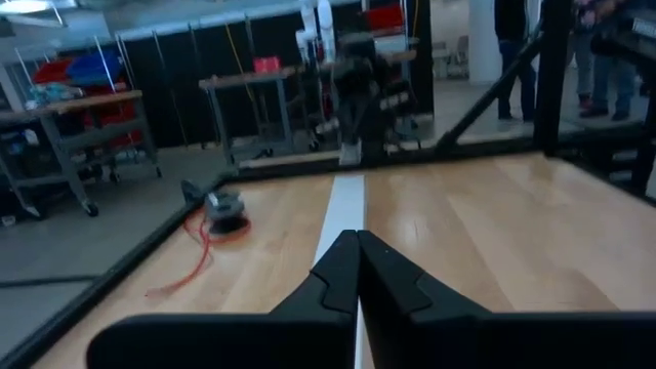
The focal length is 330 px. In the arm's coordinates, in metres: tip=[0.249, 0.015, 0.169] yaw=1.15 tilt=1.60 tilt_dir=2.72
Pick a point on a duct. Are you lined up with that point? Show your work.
Duct: at (343, 205)
Going straight down, the gripper lands: below the picture
Offset right in the picture ~ -0.009 m
Offset up in the picture ~ 0.345 m
Picture right, in the arm's axes = (cos(yaw), sin(yaw)) = (cos(1.15), sin(1.15)) = (0.408, 0.913)
Picture up, in the arm's axes = (-sin(yaw), cos(yaw)) = (-0.913, 0.408)
Move = offset right * picture right + offset up * picture up = -0.009 * (0.408, 0.913) + 0.345 * (-0.913, 0.408) = (-0.319, 0.133) m
Goal = tip + move = (0.249, 0.015) + (-0.319, 0.133) = (-0.070, 0.148) m
Distance to move = sqrt((-0.319)**2 + 0.133**2) = 0.346 m
Lined up (within 0.02 m)? 0.346 >= 0.02, so no
